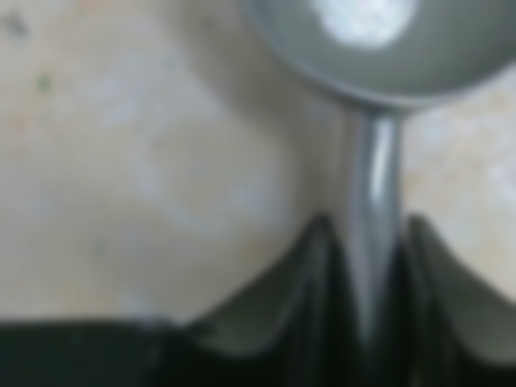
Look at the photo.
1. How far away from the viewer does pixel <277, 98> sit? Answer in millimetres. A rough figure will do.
Approximately 154 millimetres.
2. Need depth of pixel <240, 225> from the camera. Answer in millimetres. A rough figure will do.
Approximately 156 millimetres.
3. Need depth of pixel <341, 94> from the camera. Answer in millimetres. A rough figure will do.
Approximately 123 millimetres.
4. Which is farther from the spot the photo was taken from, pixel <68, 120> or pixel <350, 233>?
Pixel <68, 120>.
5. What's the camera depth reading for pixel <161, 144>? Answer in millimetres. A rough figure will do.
Approximately 154 millimetres.
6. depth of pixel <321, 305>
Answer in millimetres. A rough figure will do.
Approximately 110 millimetres.
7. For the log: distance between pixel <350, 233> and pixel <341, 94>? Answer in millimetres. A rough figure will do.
Approximately 32 millimetres.
